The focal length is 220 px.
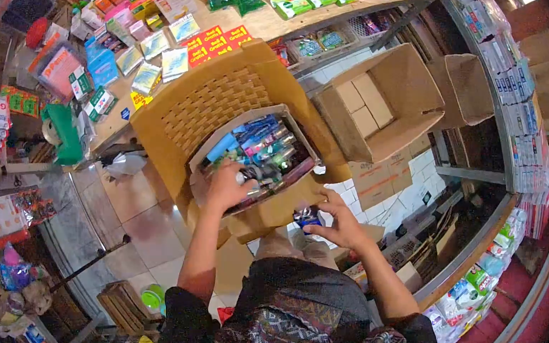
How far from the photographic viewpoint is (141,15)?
1.335 ft

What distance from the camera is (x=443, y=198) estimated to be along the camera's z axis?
1.388 meters

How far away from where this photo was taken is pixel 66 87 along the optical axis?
38.9cm

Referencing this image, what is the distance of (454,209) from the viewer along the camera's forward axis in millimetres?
1069

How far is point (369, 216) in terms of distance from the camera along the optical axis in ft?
4.561

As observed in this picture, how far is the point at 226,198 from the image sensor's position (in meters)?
0.441

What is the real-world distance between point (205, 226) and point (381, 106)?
873mm

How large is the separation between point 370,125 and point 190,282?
35.45 inches

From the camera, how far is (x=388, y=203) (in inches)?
54.69

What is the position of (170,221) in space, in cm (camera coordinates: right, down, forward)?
(-64.9, 32.1, 124.1)

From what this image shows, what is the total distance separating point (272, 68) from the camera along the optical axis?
22.28 inches

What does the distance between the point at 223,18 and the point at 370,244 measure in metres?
0.665

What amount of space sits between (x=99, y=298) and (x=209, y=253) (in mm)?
1614

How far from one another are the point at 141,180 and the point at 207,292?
114.8cm

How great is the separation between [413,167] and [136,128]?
1.681 m

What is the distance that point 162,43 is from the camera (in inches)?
18.26

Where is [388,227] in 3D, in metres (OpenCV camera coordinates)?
(0.841, 0.406, 1.405)

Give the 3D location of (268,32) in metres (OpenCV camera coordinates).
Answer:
(-0.009, -0.374, 0.503)
